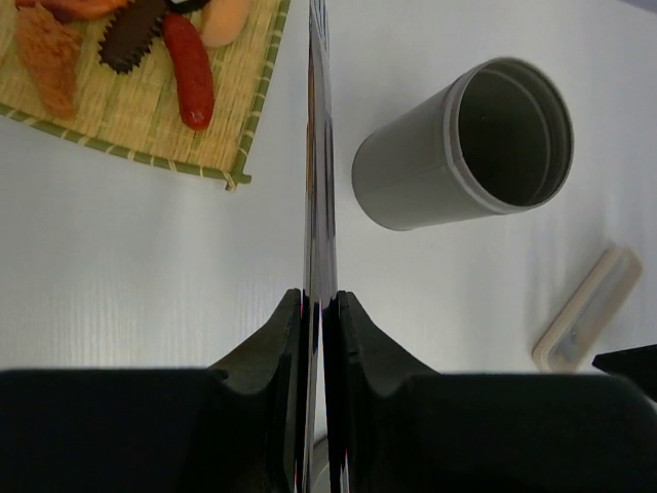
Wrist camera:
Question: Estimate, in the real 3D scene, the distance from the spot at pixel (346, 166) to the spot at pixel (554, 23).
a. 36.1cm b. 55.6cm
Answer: a

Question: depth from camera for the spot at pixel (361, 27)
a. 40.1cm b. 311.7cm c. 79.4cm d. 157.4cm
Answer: a

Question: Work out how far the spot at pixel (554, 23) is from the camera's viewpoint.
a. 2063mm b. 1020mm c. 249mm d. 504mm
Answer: d

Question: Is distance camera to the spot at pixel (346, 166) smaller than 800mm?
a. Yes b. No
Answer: a

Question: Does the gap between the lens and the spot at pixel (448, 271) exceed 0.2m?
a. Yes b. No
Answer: a

